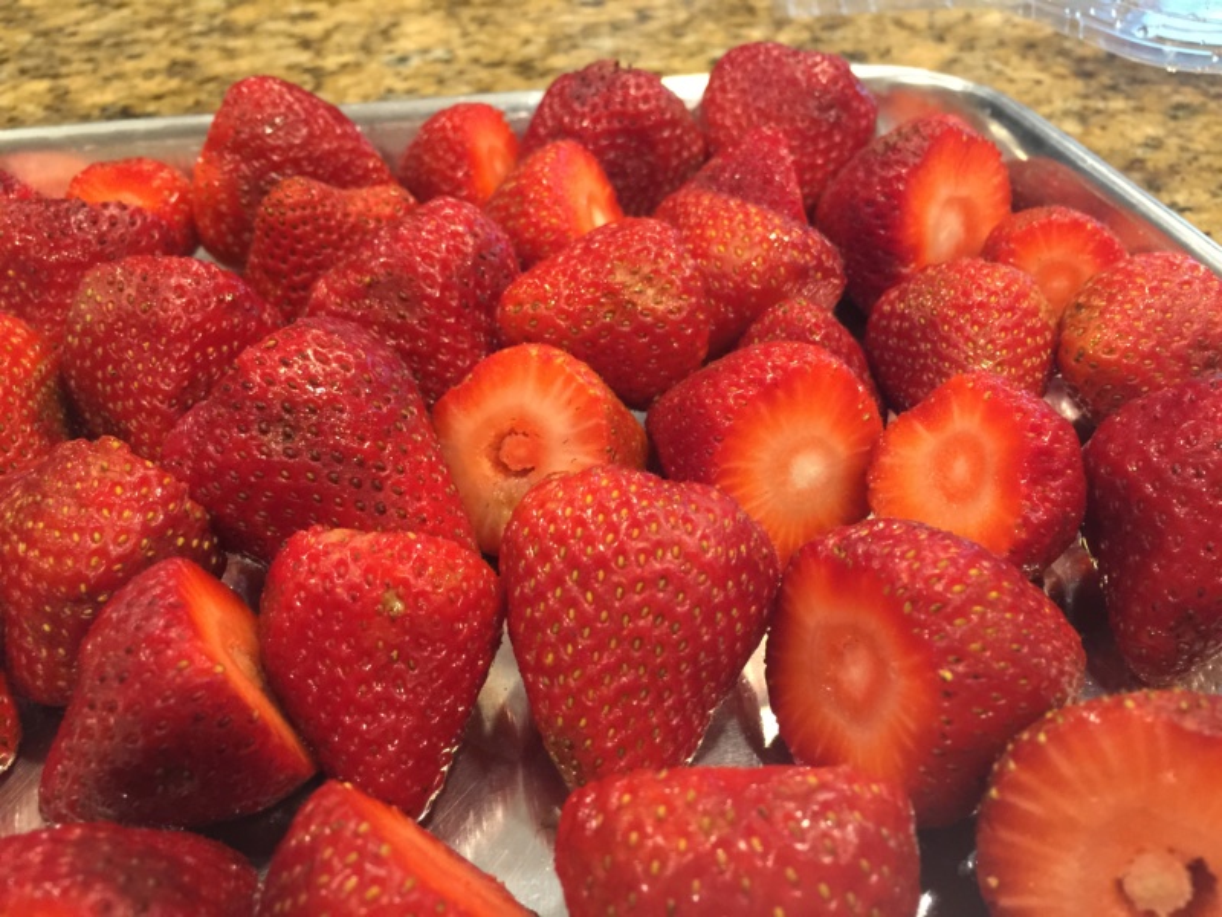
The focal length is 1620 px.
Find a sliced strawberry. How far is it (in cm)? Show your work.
Position in the image: (984, 469)
Opposite edges: (883, 433), (1085, 505)
Apparent size = √((1085 − 883)² + (505 − 433)²) = 214 px
Actual size ≈ 3.1 cm
Distance from the camera = focal length × actual size ÷ apparent size = 1620 × 3.1 ÷ 214 = 23.5 cm
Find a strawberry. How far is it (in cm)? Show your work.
Position in the image: (631, 615)
Opposite edges: (607, 774), (649, 474)
Apparent size = √((649 − 607)² + (774 − 474)²) = 303 px
Actual size ≈ 4.0 cm
Distance from the camera = focal length × actual size ÷ apparent size = 1620 × 4.0 ÷ 303 = 21.4 cm
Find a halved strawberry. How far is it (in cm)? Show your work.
Position in the image: (775, 436)
Opposite edges: (662, 396), (863, 469)
Apparent size = √((863 − 662)² + (469 − 396)²) = 214 px
Actual size ≈ 3.3 cm
Distance from the camera = focal length × actual size ÷ apparent size = 1620 × 3.3 ÷ 214 = 25.0 cm
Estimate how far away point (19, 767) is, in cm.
23.2
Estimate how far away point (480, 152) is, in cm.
30.8
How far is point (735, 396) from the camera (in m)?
0.244
